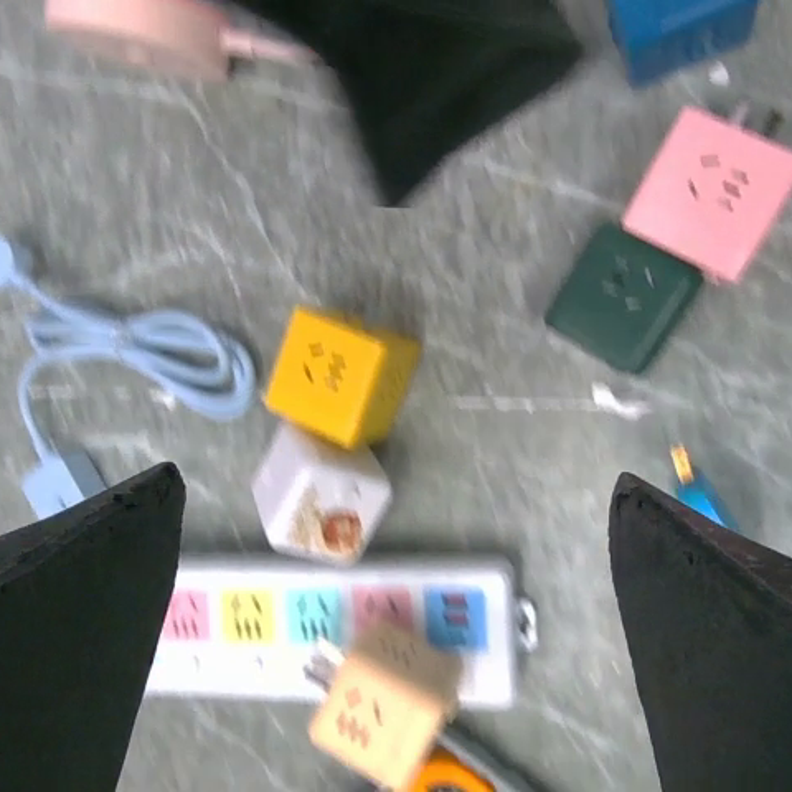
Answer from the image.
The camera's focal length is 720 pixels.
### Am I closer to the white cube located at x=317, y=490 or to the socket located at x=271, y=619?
The white cube

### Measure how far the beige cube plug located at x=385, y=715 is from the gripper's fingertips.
Around 0.238 m

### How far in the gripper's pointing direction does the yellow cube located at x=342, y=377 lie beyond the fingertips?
Around 0.167 m

